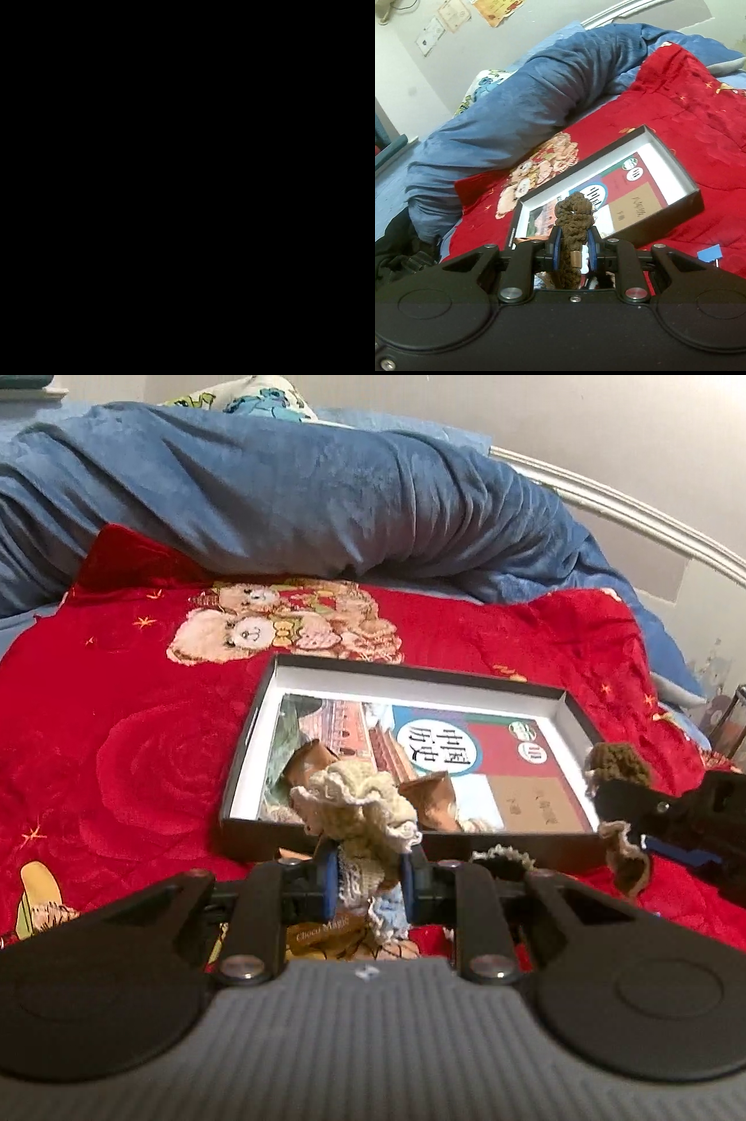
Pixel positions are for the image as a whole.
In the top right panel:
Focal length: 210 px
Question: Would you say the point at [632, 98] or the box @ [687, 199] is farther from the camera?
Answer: The point at [632, 98]

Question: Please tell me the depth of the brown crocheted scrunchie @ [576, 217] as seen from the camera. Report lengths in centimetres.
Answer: Approximately 14.4 centimetres

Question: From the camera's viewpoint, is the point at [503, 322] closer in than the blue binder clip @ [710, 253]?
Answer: Yes

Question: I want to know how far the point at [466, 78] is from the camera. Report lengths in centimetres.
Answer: Approximately 119.7 centimetres

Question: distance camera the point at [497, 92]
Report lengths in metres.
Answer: Approximately 0.659 metres

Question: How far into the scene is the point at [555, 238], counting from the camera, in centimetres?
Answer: Approximately 11.6 centimetres

